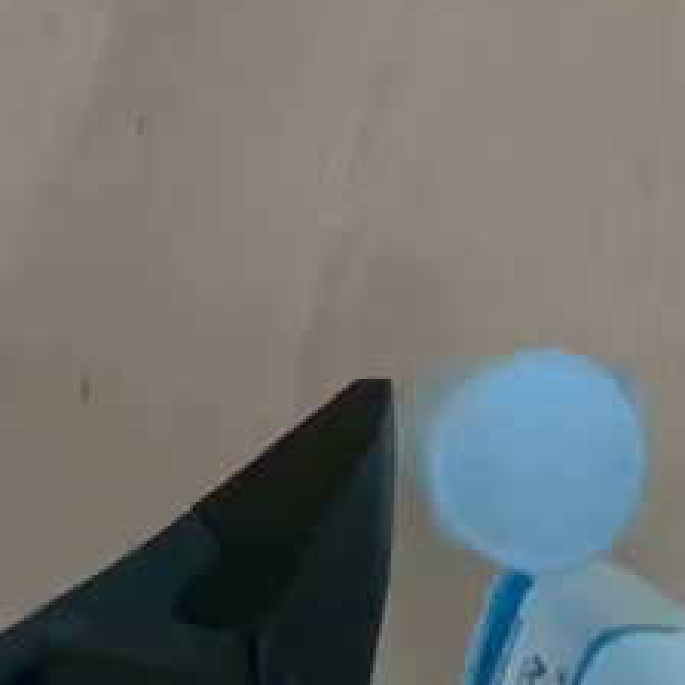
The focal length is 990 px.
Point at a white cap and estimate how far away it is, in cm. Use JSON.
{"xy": [536, 451], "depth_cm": 11.5}
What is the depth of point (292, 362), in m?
0.174
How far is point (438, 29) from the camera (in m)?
0.185
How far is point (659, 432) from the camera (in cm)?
18.4
